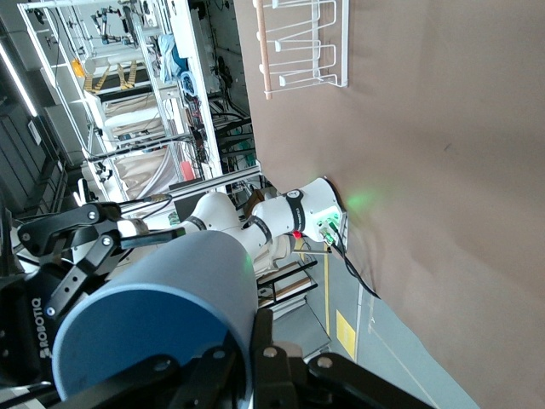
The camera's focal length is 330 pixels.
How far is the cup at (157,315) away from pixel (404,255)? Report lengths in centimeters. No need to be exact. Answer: 72 centimeters
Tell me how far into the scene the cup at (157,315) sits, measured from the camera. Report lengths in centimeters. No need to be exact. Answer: 18 centimeters
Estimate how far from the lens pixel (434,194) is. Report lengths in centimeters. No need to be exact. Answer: 64 centimeters
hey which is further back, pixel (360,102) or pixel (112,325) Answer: pixel (360,102)
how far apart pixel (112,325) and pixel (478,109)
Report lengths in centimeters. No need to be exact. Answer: 56 centimeters
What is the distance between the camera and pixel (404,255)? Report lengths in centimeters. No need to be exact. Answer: 79 centimeters
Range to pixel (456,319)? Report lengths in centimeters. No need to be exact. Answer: 69 centimeters
